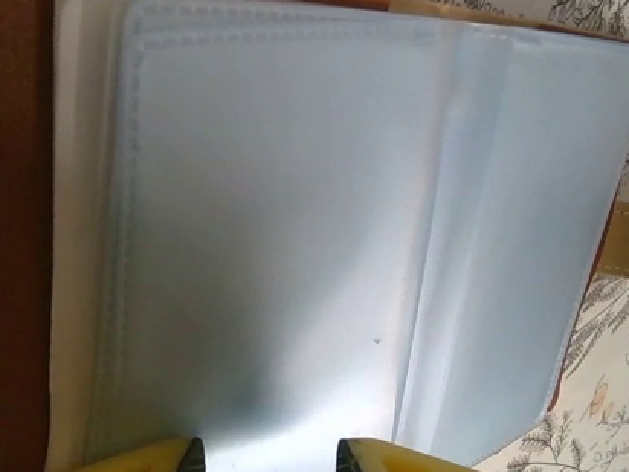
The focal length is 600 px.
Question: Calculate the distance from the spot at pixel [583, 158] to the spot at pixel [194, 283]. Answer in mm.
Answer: 107 millimeters or so.

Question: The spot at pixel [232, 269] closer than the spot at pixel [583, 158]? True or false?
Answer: True

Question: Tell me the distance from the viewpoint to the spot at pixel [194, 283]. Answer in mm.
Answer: Somewhere near 82 millimeters.

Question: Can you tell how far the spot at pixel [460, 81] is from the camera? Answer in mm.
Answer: That's 107 millimeters.

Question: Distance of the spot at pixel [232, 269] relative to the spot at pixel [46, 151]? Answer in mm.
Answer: approx 31 millimeters

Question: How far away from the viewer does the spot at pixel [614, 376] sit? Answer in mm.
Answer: Roughly 235 millimeters from the viewpoint.

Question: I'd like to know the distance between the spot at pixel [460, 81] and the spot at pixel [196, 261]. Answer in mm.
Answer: About 58 millimeters, straight-line.

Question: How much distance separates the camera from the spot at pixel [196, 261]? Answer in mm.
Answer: It's about 81 millimeters away.

